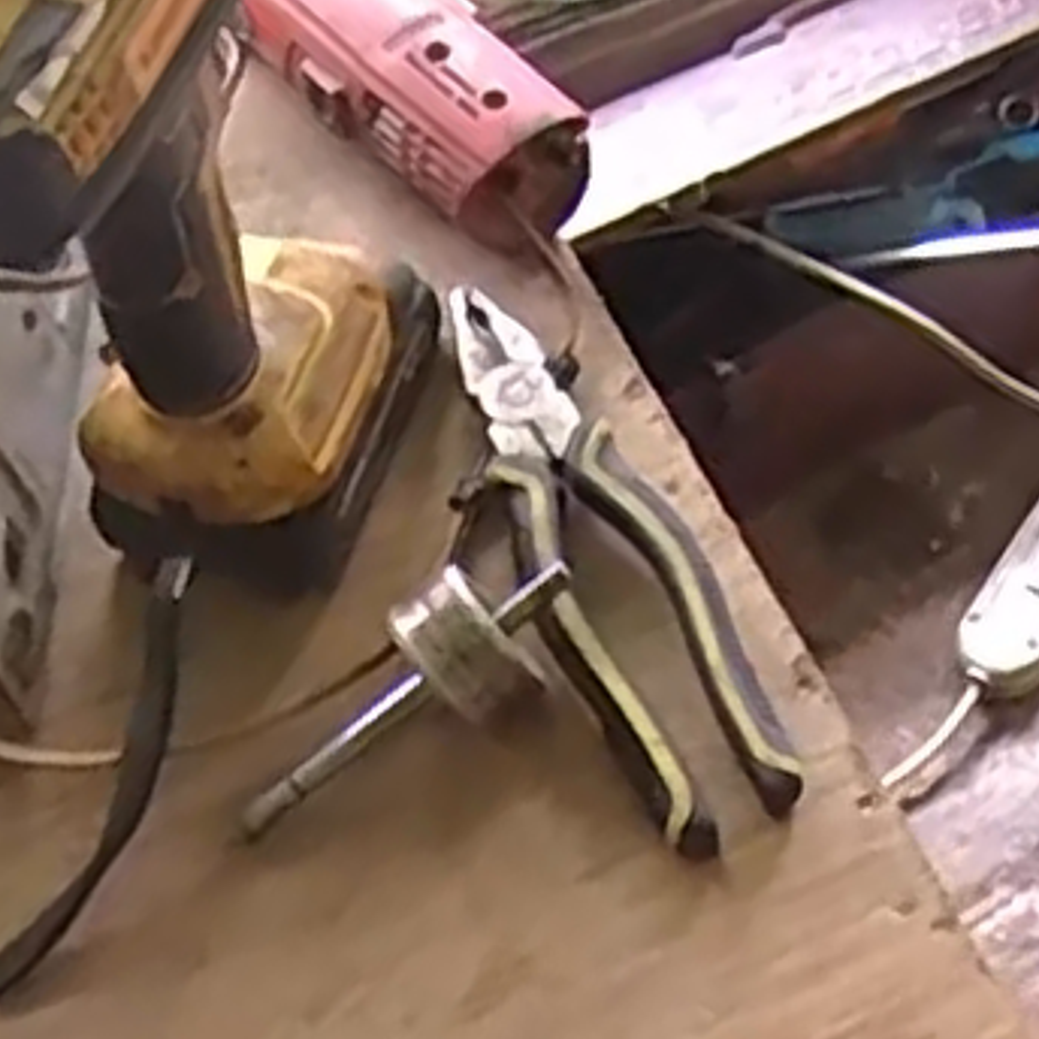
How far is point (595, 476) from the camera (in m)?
0.486
